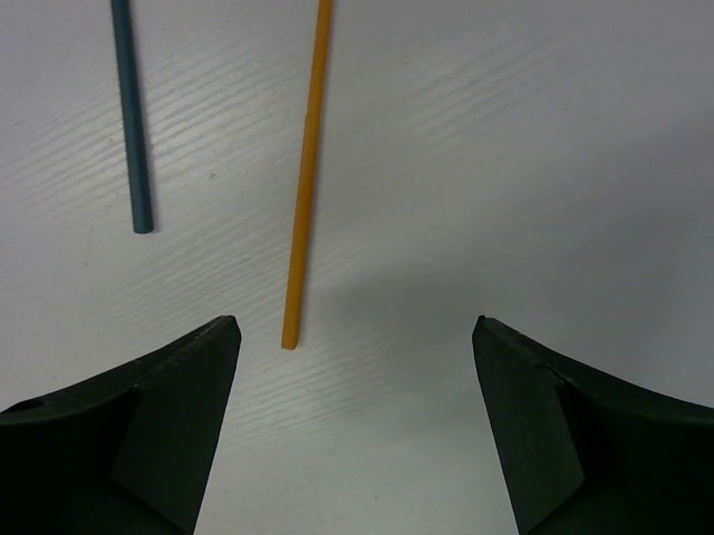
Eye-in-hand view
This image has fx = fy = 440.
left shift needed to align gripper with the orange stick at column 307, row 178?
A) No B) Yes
B
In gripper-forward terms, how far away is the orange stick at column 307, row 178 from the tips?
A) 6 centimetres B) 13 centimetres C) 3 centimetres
A
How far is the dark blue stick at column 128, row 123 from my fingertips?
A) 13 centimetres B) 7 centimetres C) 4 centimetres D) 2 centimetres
A
